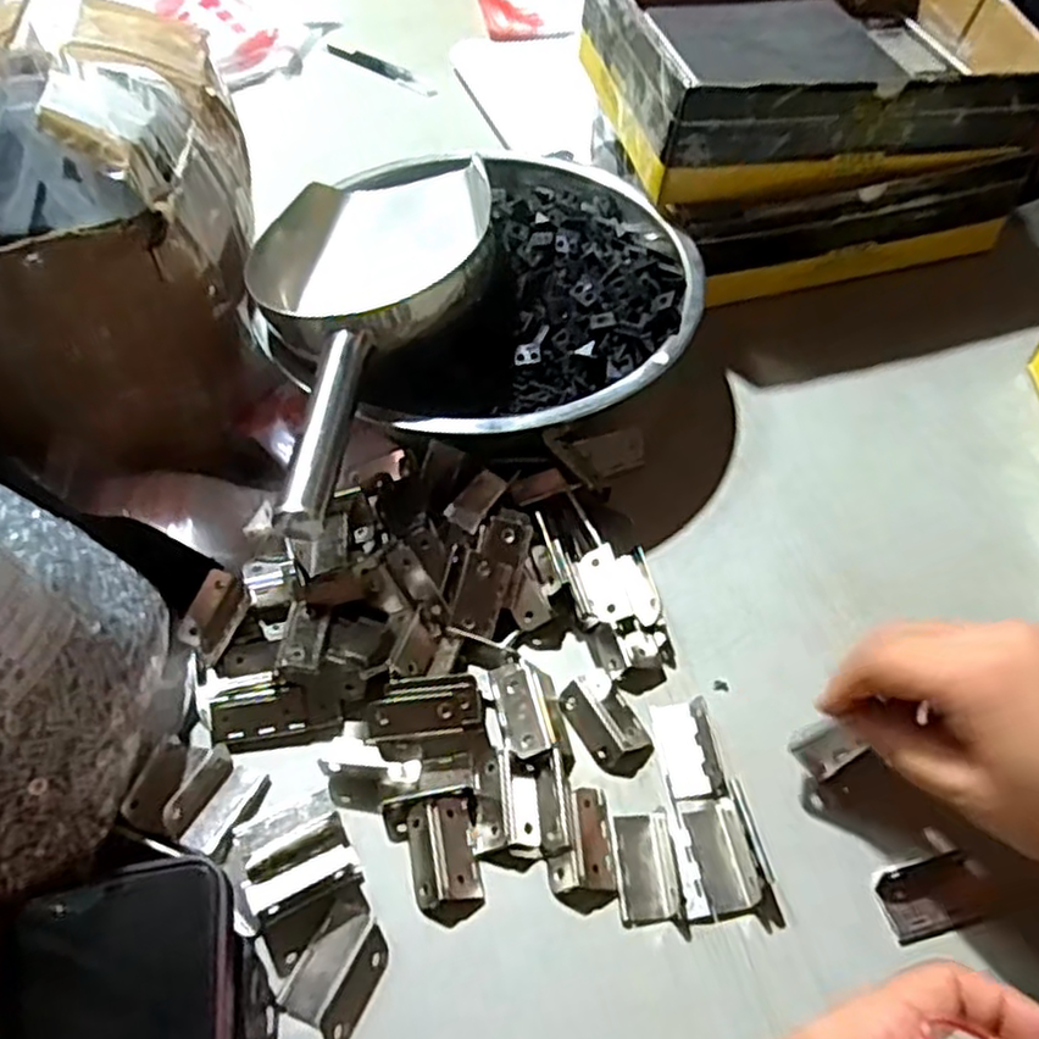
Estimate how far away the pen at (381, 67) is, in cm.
77.5
